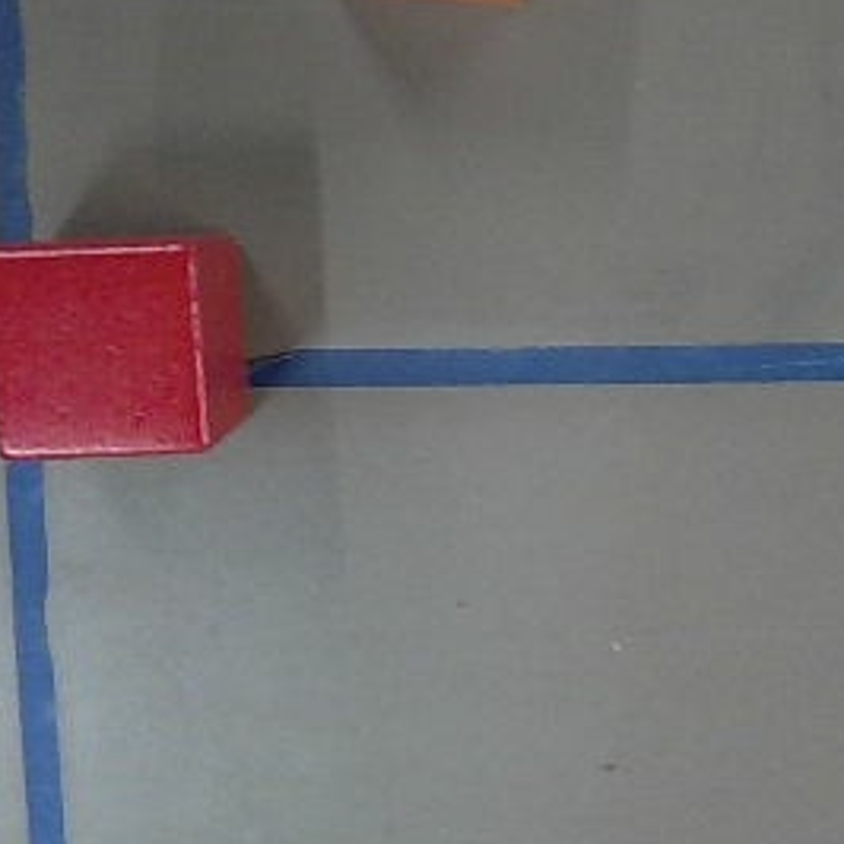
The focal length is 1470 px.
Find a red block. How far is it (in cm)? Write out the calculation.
Pixel: (115, 341)
Opposite edges: (110, 241), (122, 456)
Apparent span = sqrt((122 - 110)**2 + (456 - 241)**2) = 215 px
Actual span ~ 4.9 cm
Depth = focal length * actual span / apparent span = 1470 * 4.9 / 215 = 33.5 cm
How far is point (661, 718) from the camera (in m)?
0.395
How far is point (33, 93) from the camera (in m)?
0.373
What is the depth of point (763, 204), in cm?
37.5
